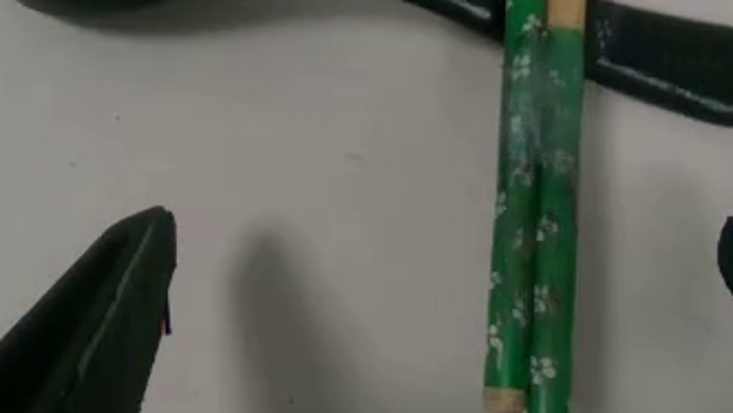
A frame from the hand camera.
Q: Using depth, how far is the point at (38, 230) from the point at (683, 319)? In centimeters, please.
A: 16.0 cm
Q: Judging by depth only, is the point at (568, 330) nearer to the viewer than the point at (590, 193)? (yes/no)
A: yes
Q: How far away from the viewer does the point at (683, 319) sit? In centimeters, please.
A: 17.3 cm
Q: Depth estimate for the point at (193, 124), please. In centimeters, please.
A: 18.9 cm
